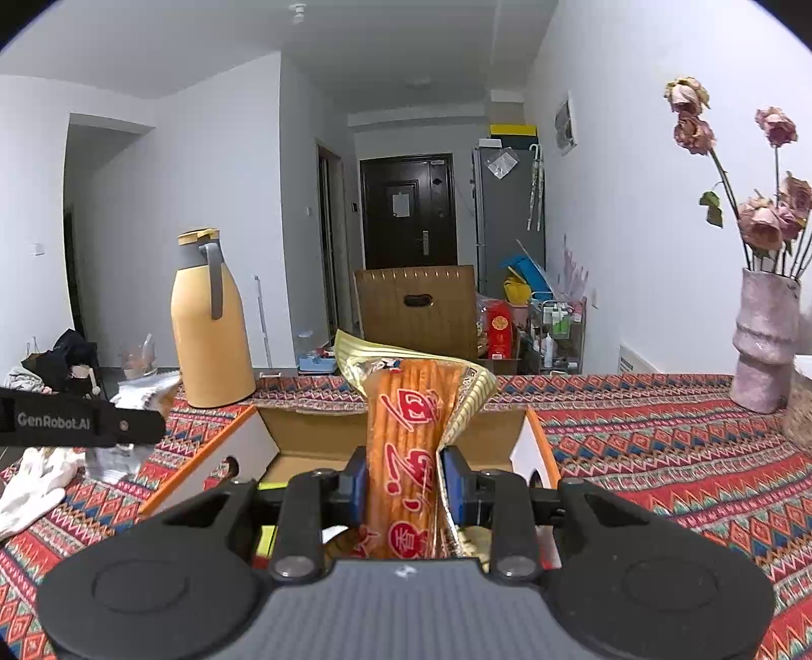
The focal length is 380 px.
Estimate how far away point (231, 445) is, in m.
0.372
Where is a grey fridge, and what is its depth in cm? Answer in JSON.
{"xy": [508, 219], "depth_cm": 279.0}
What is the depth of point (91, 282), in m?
2.892
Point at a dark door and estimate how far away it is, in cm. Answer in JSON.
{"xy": [409, 211], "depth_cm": 457.2}
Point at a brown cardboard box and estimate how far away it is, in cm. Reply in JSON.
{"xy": [416, 310], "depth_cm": 120.1}
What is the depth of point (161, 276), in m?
2.812
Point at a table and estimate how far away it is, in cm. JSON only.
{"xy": [660, 432], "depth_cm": 43.5}
